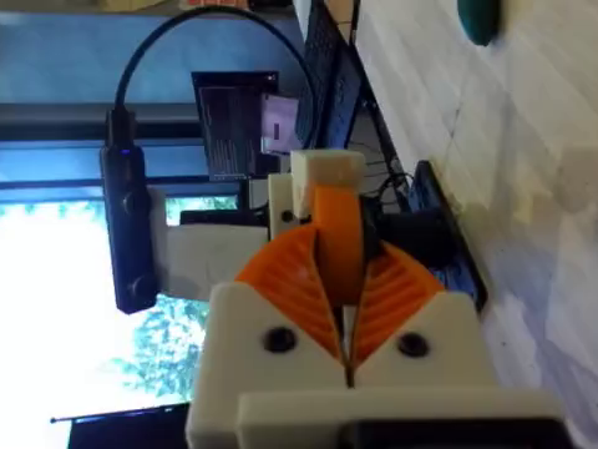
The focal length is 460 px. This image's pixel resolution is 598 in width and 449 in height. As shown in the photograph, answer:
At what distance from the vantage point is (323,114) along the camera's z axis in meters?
1.186

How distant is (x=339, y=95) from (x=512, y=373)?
0.807 meters

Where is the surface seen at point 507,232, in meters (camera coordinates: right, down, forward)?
(0.173, 0.007, 0.365)

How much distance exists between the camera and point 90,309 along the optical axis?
3327mm

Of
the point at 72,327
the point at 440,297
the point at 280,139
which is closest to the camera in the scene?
the point at 440,297

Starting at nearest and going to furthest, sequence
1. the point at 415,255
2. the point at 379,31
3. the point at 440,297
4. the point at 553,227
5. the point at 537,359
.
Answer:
the point at 440,297 < the point at 553,227 < the point at 537,359 < the point at 415,255 < the point at 379,31

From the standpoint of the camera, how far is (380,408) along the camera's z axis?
10.7 centimetres

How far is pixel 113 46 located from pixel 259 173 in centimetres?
157.3

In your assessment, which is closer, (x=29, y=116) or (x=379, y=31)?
(x=379, y=31)

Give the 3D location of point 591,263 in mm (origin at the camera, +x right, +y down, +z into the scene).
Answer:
(183, 25, 271)

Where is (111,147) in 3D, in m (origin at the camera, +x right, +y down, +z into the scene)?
(-0.130, -0.054, 0.329)

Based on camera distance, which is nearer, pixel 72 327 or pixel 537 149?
pixel 537 149

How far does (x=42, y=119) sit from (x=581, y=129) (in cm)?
371.6

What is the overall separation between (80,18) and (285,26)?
1272 millimetres

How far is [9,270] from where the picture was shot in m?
3.384

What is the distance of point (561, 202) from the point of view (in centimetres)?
29.6

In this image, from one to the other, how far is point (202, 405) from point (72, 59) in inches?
138.13

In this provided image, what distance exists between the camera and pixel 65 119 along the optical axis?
335.4 cm

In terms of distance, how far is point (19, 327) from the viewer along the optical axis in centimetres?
317.8

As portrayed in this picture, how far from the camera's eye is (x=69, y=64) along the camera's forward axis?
3.131 metres

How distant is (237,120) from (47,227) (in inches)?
88.82

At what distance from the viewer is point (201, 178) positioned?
3.566 m

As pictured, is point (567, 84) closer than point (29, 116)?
Yes
